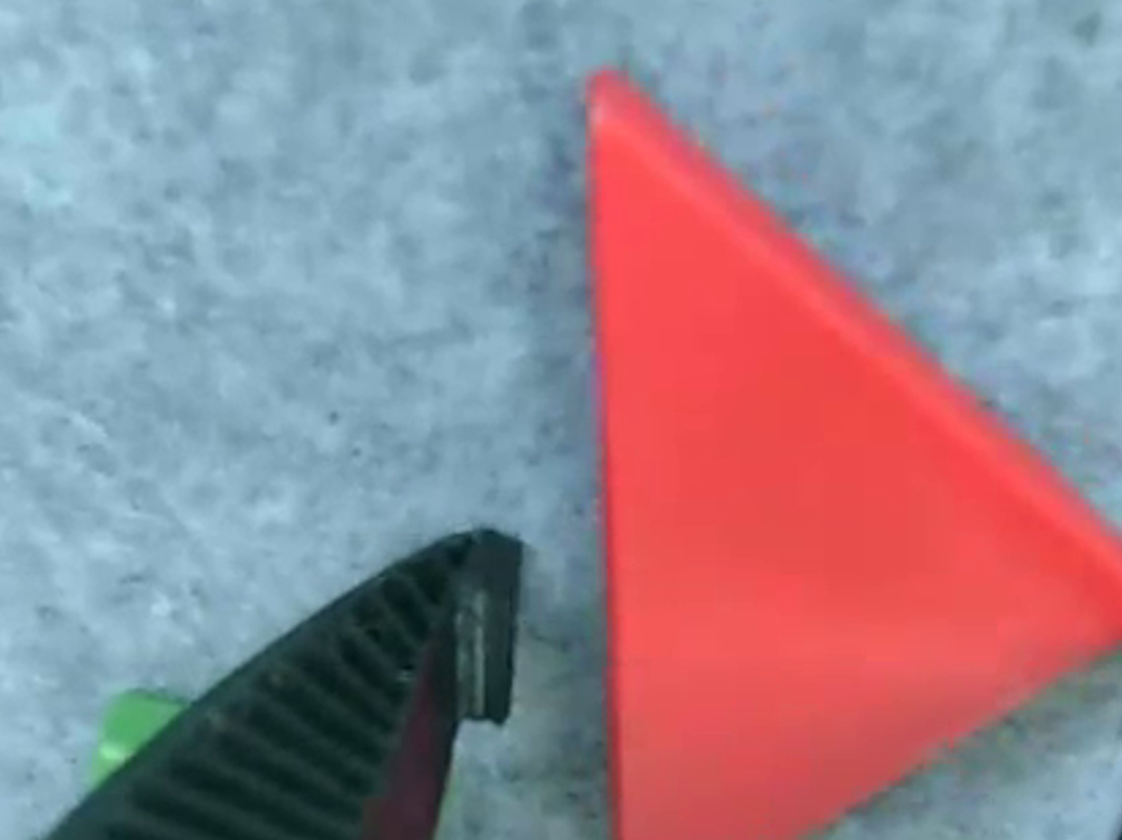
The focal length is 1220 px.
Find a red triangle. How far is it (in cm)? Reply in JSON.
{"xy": [849, 570], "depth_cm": 10.2}
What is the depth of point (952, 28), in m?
0.09
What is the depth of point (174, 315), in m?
0.10
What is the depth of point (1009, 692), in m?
0.11
